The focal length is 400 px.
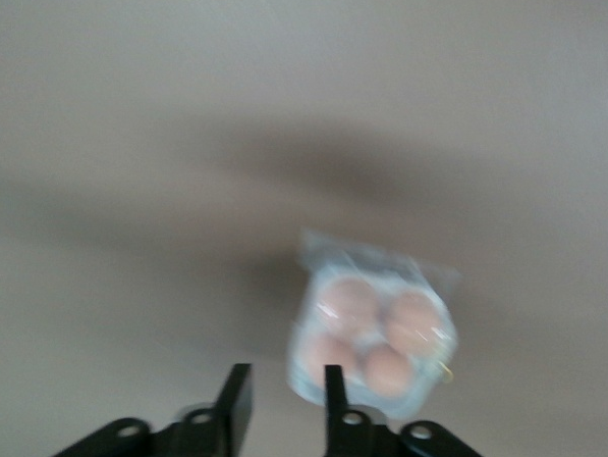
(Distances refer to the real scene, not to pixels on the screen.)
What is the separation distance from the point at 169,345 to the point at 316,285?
0.455ft

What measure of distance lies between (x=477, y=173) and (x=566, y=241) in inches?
3.96

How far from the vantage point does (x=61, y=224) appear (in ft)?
0.96

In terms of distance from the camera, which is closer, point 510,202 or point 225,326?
point 510,202

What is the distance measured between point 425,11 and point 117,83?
0.20m

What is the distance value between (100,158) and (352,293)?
0.652 ft

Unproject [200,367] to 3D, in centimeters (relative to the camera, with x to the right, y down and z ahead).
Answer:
(-9.2, 12.3, 34.7)

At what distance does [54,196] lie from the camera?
283 millimetres

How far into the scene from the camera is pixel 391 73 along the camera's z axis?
10.14 inches

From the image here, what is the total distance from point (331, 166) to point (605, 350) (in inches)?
12.30

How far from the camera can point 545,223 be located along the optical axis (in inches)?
11.94

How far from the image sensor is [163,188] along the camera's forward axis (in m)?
0.28

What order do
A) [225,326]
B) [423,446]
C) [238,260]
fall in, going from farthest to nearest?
[225,326] → [238,260] → [423,446]

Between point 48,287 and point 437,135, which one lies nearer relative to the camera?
point 437,135

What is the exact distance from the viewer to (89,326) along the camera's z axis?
1.074ft

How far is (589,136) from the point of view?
27.8cm

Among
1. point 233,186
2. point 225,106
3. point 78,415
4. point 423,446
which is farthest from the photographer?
point 78,415

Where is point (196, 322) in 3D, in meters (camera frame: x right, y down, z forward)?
(-0.090, 0.079, 0.329)

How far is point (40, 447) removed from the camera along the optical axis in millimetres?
380

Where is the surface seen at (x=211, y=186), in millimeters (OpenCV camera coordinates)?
(-66, -30, 284)

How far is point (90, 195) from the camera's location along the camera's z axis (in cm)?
28.4

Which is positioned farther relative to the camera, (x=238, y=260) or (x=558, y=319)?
(x=558, y=319)

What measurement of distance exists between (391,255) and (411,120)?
10.3 cm
